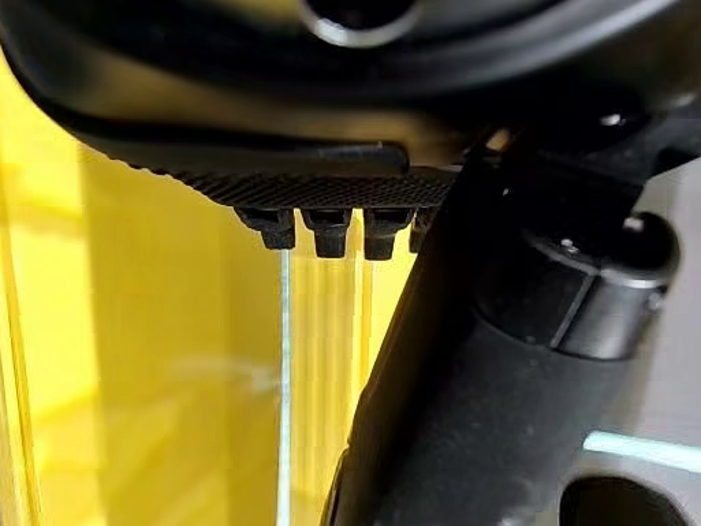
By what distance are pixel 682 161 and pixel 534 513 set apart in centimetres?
6.2

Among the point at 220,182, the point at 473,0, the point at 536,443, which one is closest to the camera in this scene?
the point at 473,0

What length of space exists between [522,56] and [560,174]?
0.018 m

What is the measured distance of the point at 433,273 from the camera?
67 millimetres

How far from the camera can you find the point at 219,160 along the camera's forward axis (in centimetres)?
6.8

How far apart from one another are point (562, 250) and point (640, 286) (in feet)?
0.038

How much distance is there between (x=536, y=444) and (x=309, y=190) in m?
0.064

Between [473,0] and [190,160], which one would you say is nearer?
[473,0]

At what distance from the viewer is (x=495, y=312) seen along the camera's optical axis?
0.195 ft

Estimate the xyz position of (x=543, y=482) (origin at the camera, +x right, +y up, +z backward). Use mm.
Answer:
(33, -37, -67)

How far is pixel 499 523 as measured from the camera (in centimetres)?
7.1

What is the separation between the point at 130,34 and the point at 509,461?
7.8 cm

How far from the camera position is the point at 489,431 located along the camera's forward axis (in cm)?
6.4

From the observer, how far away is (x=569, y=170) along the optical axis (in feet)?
0.188

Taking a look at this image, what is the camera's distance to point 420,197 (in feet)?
0.296

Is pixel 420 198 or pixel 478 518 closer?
pixel 478 518

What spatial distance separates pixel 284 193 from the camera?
3.62 inches

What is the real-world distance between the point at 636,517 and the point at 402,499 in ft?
0.128

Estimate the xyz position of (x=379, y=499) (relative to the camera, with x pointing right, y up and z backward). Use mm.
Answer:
(5, -44, -74)

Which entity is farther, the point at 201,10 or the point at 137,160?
the point at 137,160

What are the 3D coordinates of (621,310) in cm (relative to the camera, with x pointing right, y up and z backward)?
(3.7, -0.7, -5.5)

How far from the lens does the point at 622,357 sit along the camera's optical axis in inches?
2.31

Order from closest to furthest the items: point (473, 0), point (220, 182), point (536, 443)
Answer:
point (473, 0) → point (536, 443) → point (220, 182)
